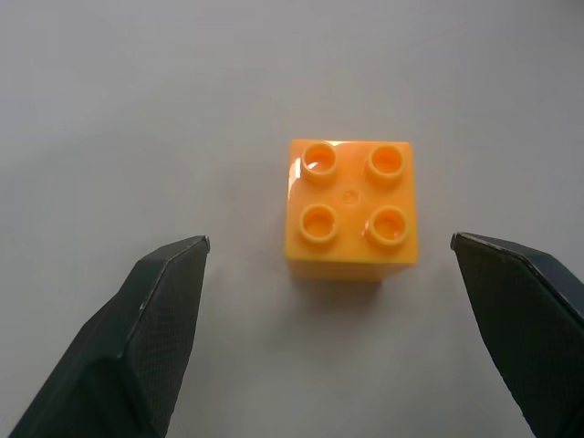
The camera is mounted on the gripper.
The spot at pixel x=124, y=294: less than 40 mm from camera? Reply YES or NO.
NO.

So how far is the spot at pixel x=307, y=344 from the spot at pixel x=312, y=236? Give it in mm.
Approximately 38 mm.

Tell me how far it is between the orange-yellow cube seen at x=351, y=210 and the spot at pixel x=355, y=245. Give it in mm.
Approximately 10 mm.

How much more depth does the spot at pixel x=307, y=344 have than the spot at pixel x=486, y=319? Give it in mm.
Approximately 25 mm.

